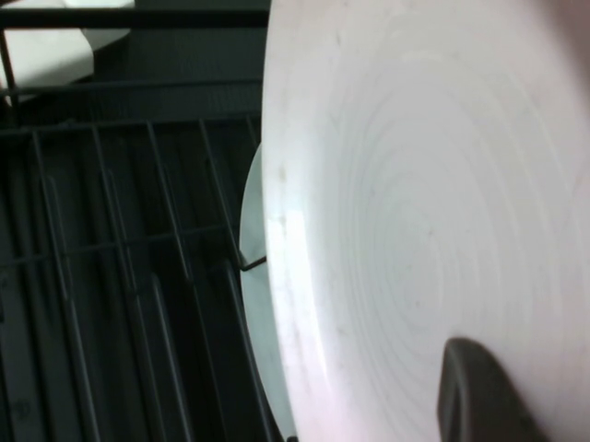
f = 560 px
* **lens-to-spot at pixel (444, 372) distance:** 11 cm.
* **lens-to-spot at pixel (323, 323) distance:** 21 cm.
* **lens-to-spot at pixel (423, 136) distance:** 15 cm.
